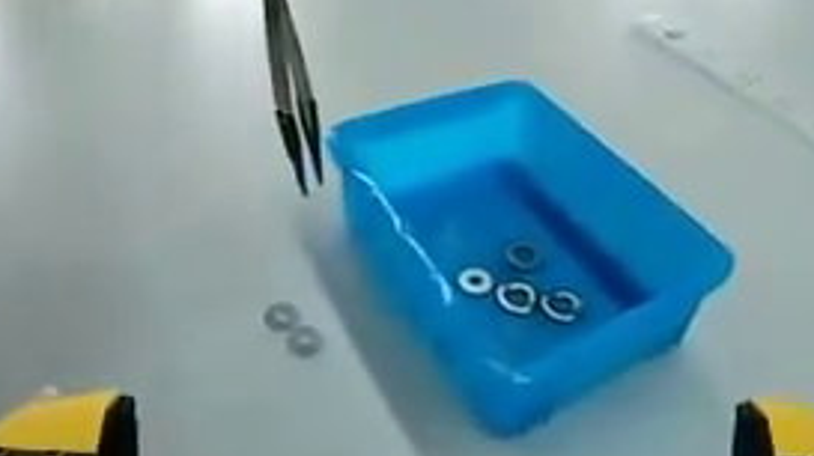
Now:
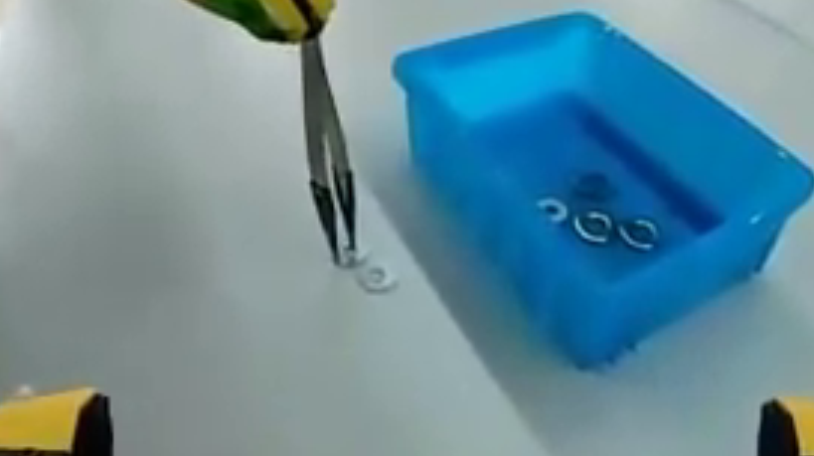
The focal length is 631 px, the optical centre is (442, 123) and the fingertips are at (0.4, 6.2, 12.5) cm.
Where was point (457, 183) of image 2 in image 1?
[386, 256]
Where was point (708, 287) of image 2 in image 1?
[627, 360]
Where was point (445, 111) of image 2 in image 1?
[378, 183]
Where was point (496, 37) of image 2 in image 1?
[432, 105]
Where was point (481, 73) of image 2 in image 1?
[416, 141]
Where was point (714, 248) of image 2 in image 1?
[633, 325]
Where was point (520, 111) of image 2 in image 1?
[454, 179]
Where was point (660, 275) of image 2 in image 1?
[578, 351]
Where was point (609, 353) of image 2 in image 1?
[524, 424]
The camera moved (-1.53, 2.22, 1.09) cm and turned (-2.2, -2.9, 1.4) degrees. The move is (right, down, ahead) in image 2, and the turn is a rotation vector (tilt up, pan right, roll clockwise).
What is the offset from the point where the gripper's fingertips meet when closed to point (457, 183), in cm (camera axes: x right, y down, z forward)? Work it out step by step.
Same point in image 1: (386, 256)
Lens distortion: small
Corrected for the turn = (386, 256) rotated by (2.2, 2.9, -1.4) degrees = (421, 231)
Shift in y = 231 − 183 = 48 px
Pixels from centre = 231 − 123 = 108 px
Depth = (focal length × move down − pixels from centre × move ahead) / shift = (631 × 2.22 − 108 × 1.09) / 48 = (1400.82 − 117.72) / 48 = 1283.1 / 48 = 26.7 cm
Right of the camera = (x − centre x) × depth / focal length = (457 − 442) × 26.7 / 631 = 0.6 cm
Down from the camera = (y − centre y) × depth / focal length = (183 − 123) × 26.7 / 631 = 2.5 cm
Offset = (right, down, depth) − fingertips = (0.6, 2.5, 26.7) − (0.4, 6.2, 12.5) = (0.2, -3.7, 14.2) cm
Between the fingers? no
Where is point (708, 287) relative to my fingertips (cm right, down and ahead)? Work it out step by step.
Same point in image 1: (627, 360)
Lens distortion: too large to triangulate
Estimated depth ≈ 22.4 cm
Right of the camera ≈ 10.3 cm
Down from the camera ≈ 6.4 cm
Offset = (right, down, depth) − fingertips = (10.3, 6.4, 22.4) − (0.4, 6.2, 12.5) = (9.9, 0.2, 9.9) cm
Between the fingers? no
